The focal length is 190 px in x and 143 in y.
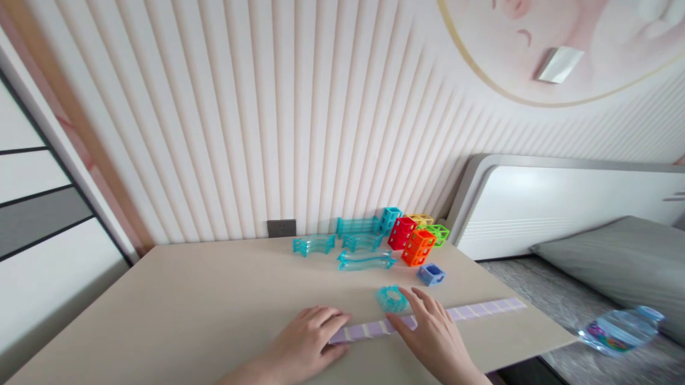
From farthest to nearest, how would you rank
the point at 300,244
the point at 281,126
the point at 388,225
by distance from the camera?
1. the point at 388,225
2. the point at 300,244
3. the point at 281,126

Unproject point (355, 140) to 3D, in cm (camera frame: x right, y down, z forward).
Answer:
(3.4, -18.5, 50.4)

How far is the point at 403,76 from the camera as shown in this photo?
43.1 centimetres

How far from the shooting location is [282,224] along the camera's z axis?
2.040 feet

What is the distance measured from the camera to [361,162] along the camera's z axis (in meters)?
0.55

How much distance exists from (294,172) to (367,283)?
1.412 ft

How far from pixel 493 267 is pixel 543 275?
0.22 metres

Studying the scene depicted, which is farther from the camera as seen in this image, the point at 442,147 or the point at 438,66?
the point at 442,147

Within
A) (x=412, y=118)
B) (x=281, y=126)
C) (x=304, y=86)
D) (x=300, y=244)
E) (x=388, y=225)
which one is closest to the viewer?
(x=304, y=86)

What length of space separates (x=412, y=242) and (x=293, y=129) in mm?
516

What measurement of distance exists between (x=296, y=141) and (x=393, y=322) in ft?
1.80

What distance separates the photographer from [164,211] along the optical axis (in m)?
0.53

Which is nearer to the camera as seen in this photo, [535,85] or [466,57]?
[466,57]

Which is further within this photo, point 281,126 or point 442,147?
point 442,147

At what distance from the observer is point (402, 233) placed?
1.891 feet

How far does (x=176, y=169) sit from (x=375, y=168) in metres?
0.52

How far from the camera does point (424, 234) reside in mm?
521

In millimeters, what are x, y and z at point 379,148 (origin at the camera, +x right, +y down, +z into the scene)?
(104, -168, 533)

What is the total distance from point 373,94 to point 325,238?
0.52 m

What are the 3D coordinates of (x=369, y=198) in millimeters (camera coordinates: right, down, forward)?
(93, 28, 643)

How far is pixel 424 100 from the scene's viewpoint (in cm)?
47.5

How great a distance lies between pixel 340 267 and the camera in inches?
20.14

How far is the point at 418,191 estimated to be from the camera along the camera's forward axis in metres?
0.67
